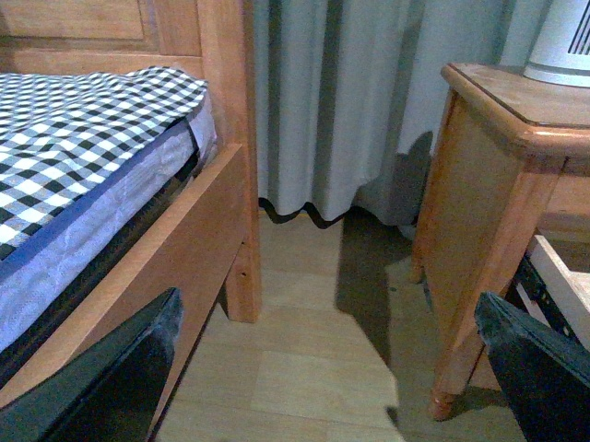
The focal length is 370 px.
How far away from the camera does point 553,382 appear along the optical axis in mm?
75

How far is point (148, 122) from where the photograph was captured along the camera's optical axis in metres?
0.355

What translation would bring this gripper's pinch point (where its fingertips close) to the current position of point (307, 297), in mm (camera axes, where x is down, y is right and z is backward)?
(141, 20, -736)

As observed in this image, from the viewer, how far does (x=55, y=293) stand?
0.238 m

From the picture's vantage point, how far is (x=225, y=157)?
0.492 meters

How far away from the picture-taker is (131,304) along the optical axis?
0.901ft

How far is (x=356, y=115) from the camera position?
0.914 m

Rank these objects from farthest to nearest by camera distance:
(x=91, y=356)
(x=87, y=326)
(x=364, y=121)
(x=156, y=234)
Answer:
1. (x=364, y=121)
2. (x=156, y=234)
3. (x=87, y=326)
4. (x=91, y=356)

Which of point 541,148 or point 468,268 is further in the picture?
point 468,268

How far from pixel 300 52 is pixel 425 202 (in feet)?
1.416

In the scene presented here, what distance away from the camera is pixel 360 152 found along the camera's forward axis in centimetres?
99.3

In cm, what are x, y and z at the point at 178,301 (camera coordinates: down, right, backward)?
(2.1, -3.2, -10.1)

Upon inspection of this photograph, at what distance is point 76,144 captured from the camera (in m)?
0.280

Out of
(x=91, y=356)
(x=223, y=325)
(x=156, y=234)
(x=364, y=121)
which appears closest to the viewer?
(x=91, y=356)

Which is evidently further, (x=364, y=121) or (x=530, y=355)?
(x=364, y=121)

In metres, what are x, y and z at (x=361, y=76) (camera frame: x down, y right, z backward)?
(-0.351, 0.158, -0.861)

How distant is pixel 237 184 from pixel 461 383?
1.400 ft

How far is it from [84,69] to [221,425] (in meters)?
0.584

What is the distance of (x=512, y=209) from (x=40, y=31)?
0.670 metres

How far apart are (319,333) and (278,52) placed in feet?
2.057

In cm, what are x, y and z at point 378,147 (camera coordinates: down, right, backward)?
(-21.0, 22.3, -98.1)

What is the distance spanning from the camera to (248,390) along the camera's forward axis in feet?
2.080

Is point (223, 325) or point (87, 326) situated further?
point (223, 325)

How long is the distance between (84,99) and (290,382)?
533mm

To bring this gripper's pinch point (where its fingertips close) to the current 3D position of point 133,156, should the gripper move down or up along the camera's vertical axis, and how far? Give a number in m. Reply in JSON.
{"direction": "up", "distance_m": 0.082}

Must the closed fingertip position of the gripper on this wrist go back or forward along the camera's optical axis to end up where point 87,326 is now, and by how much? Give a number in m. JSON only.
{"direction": "forward", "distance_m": 0.135}

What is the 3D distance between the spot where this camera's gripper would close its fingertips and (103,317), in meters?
0.203
